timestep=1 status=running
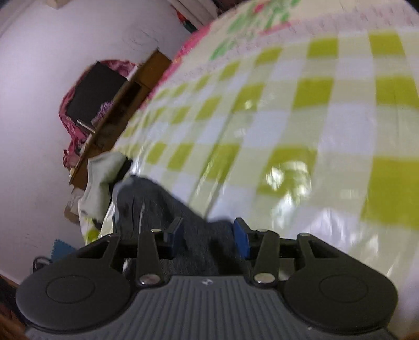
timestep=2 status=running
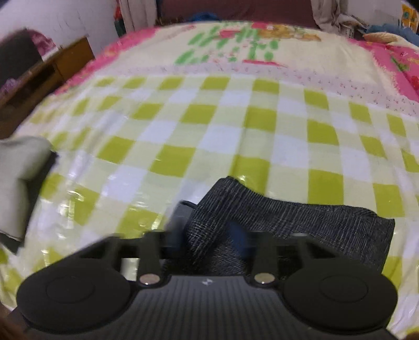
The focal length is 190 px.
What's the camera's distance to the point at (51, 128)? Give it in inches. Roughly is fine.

That's 17 inches.

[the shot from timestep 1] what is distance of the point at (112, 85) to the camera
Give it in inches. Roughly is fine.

It's 63 inches away.

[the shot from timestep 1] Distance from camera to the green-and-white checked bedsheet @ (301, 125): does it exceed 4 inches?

Yes.

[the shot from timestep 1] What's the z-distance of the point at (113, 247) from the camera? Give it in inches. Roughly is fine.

I'd estimate 3 inches.

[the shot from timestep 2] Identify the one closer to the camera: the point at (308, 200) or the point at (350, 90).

I'd say the point at (308, 200).

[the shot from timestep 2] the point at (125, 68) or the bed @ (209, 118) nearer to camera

The bed @ (209, 118) is nearer.

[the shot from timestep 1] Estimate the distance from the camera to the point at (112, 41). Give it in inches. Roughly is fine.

It's roughly 62 inches from the lens.

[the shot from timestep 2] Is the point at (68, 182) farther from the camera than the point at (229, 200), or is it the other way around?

I'd go with the point at (68, 182).

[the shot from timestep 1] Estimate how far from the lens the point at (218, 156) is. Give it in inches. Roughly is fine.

Its depth is about 11 inches.

